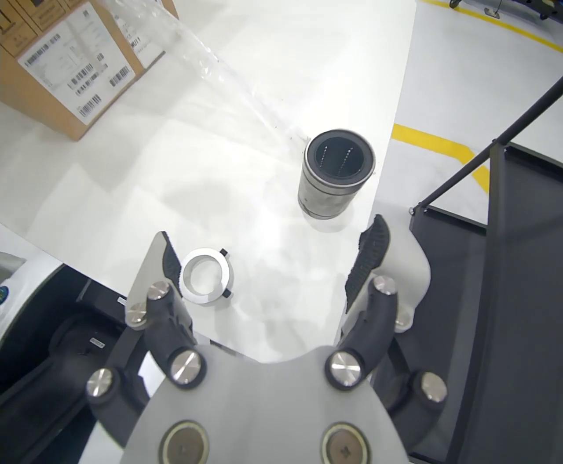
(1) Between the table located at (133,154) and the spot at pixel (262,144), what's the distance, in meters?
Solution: Straight line: 0.157 m.
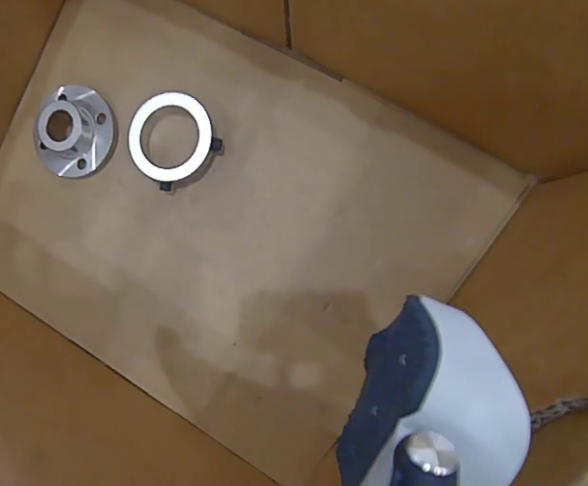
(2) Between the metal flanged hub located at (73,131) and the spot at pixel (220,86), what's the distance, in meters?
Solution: Straight line: 0.091 m.
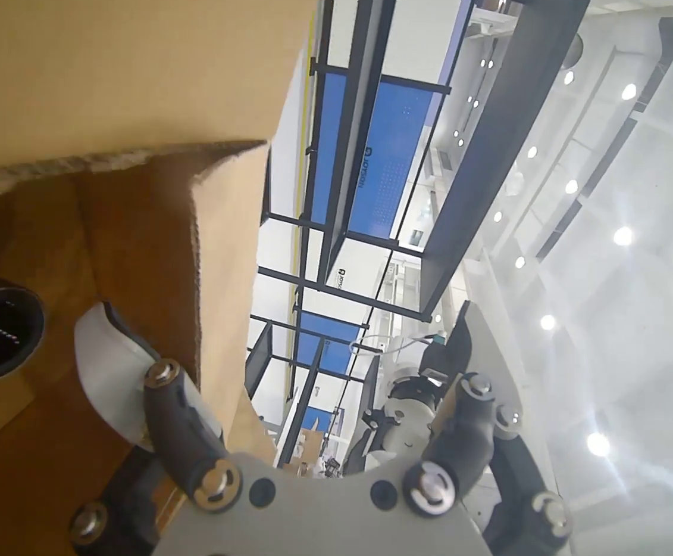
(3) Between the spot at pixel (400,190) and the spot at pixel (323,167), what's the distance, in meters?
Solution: Straight line: 0.826 m.
